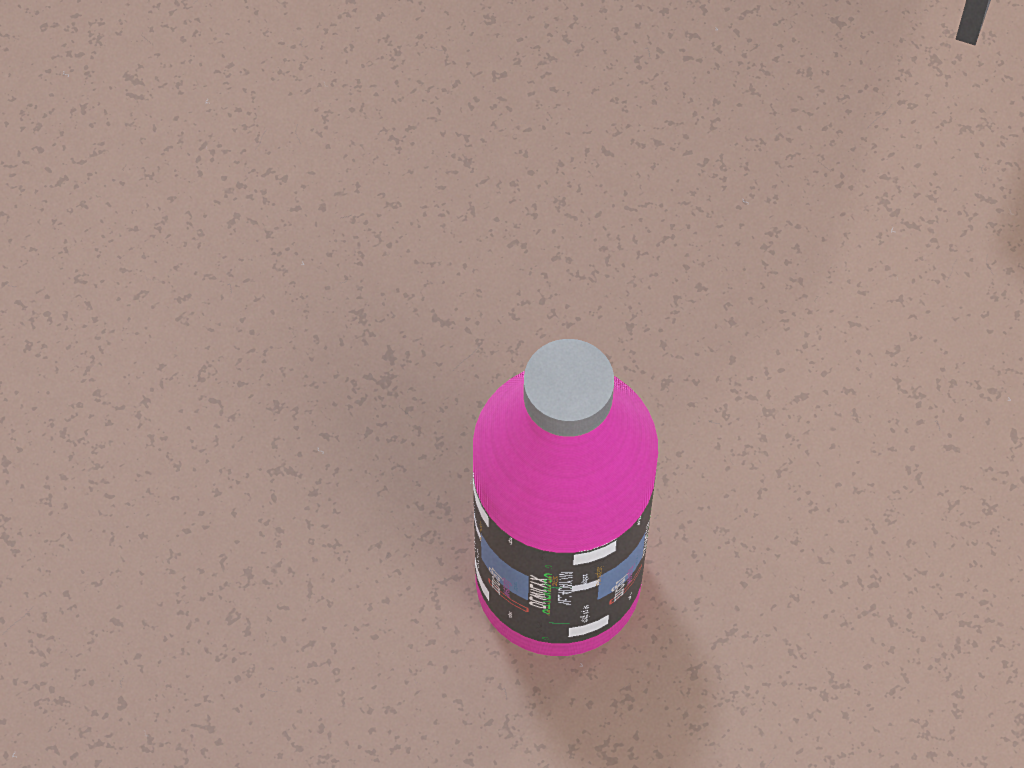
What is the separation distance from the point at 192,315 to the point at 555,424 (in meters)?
0.265

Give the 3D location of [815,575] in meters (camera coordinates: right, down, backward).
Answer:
(0.119, 0.075, -1.111)

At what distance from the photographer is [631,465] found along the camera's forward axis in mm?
975

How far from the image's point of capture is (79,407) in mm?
1139

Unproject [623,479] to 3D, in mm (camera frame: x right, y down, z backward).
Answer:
(38, 33, -974)

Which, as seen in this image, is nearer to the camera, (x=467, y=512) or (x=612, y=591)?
(x=612, y=591)

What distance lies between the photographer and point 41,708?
1087 mm

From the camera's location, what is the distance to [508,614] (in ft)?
3.519

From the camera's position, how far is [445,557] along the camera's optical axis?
111.3 centimetres

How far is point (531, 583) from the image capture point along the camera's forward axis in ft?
3.377

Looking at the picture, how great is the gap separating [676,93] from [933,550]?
8.97 inches

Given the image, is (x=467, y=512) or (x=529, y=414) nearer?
(x=529, y=414)

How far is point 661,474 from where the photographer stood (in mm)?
1128

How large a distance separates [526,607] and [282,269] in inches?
7.80

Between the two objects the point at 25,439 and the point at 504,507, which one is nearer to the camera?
the point at 504,507

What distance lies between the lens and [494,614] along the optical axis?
1088 millimetres

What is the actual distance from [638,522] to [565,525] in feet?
0.127
